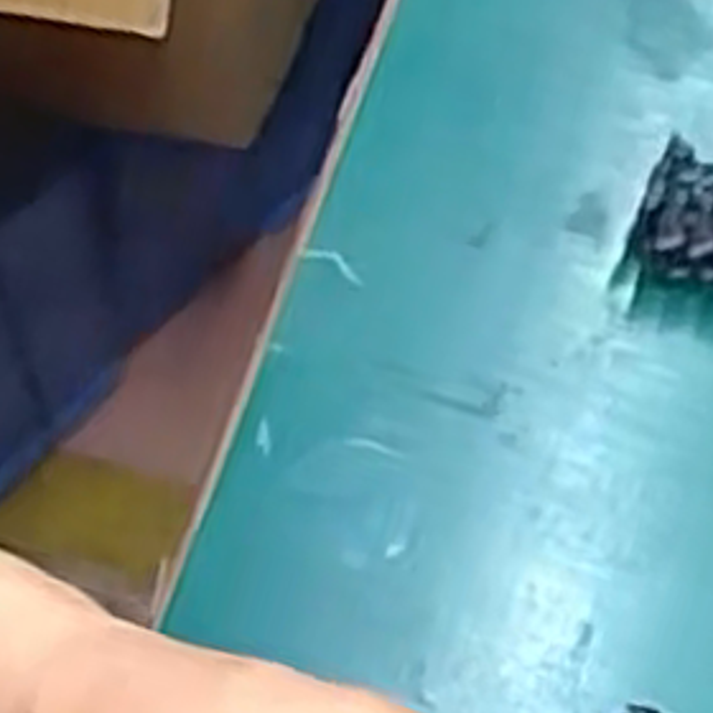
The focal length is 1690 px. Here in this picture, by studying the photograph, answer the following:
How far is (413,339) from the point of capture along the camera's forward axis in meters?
0.396

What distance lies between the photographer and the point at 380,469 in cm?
38.3

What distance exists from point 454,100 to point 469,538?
11.2cm

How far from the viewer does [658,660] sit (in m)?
0.366

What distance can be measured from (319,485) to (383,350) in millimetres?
36

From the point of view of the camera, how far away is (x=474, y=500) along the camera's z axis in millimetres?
380

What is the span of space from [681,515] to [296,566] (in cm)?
8.7

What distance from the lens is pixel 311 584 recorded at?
374 mm

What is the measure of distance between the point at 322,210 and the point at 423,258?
1.07 inches

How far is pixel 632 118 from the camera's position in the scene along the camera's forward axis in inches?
16.49

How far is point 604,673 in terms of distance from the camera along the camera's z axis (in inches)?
14.37

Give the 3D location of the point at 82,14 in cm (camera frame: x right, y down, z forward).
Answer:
(-8.9, -11.0, 55.8)

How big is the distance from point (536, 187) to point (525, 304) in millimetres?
31

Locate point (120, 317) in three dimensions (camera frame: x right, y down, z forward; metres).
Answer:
(-0.150, -0.025, 1.079)

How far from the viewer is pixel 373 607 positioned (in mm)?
372

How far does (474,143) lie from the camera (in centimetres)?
41.6

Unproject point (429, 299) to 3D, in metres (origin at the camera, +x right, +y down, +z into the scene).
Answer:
(0.017, -0.013, 0.401)

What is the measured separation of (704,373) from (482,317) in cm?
5.3
